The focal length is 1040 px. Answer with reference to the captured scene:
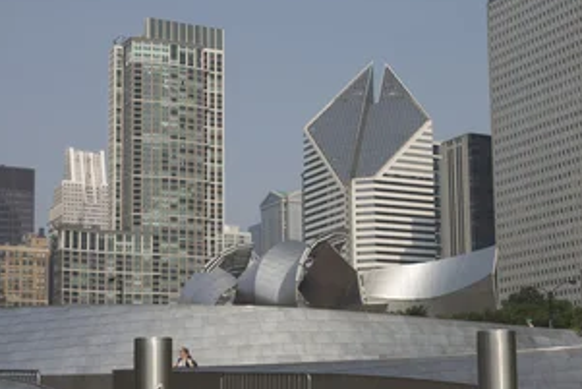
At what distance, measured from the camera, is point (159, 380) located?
21.0ft

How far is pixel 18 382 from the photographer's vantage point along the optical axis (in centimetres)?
1401

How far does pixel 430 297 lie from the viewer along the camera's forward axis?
7753cm

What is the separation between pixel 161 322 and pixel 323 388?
2017 centimetres

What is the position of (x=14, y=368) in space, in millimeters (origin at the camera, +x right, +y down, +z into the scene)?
(-9204, 5820, 34921)

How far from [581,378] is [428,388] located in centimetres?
842

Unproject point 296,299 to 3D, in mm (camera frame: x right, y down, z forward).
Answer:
(295, 5310, 52563)

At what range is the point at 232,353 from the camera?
118 ft

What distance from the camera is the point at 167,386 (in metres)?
6.47

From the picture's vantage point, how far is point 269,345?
36.2m

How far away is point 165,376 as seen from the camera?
6.43 m

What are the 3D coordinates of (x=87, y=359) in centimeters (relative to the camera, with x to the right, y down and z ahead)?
(-676, 550, 3482)

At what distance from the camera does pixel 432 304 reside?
76859mm

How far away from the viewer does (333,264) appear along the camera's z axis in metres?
55.2
